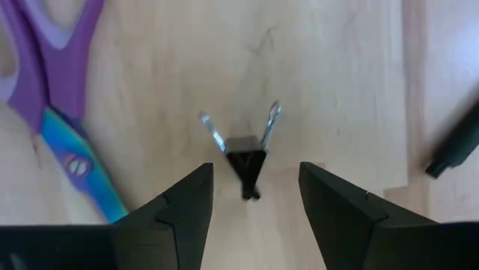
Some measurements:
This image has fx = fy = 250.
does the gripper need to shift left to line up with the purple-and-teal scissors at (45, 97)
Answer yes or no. Yes
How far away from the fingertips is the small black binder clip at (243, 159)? Around 1.1 centimeters
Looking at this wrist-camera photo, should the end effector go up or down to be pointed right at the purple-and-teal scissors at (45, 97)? Up
